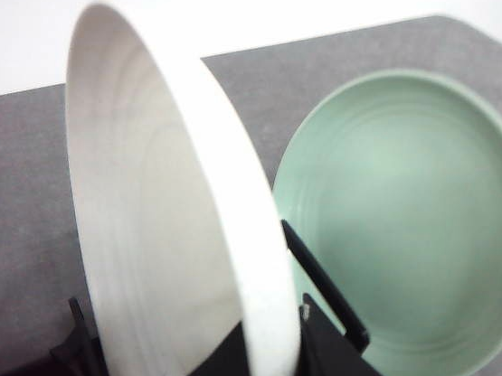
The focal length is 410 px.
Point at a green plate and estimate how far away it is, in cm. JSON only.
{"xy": [405, 184], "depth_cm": 28.2}
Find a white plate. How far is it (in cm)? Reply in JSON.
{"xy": [183, 240], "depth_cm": 18.3}
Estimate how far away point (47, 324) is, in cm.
31.1
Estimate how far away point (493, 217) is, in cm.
23.6
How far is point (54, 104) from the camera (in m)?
0.49
